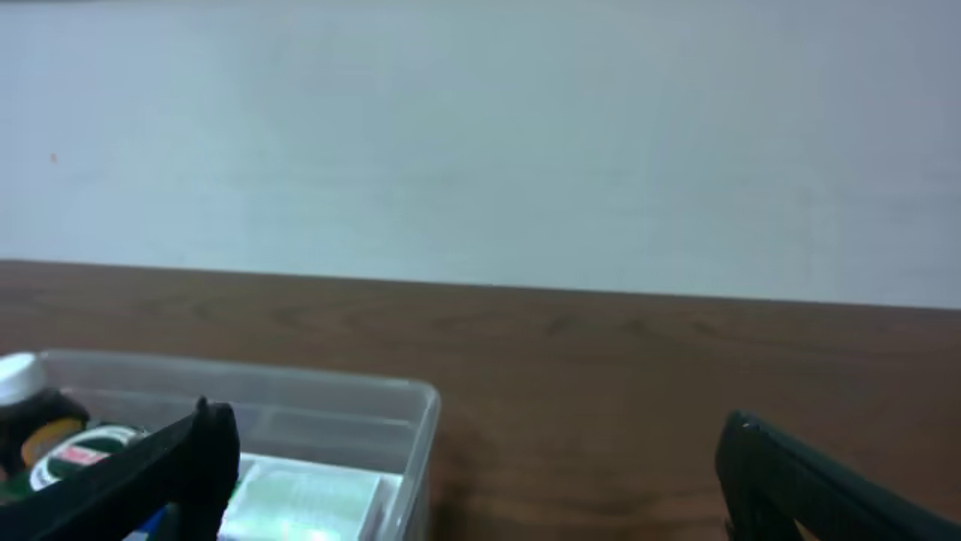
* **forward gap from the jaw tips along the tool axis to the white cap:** 19.0 centimeters.
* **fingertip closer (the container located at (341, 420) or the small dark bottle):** The container.
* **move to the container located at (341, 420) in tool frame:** Left: 9.5 centimeters, down: 16.5 centimeters, forward: 19.1 centimeters.
